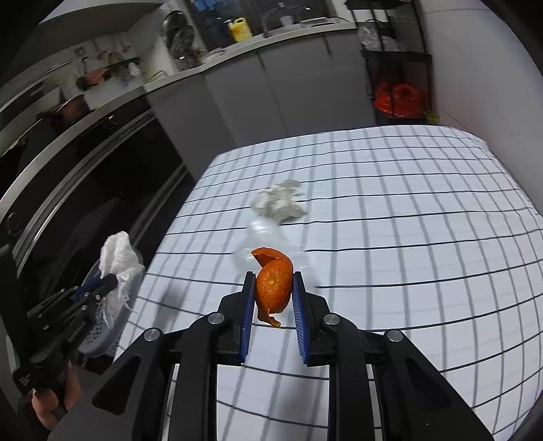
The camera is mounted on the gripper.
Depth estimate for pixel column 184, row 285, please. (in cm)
Roughly 27.5 centimetres.

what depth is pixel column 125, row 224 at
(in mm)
560 millimetres.

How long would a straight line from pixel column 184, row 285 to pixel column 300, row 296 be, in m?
Best guess: 0.234 metres.

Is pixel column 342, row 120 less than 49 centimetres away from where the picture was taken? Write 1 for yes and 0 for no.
0

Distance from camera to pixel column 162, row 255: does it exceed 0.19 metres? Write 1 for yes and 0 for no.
1

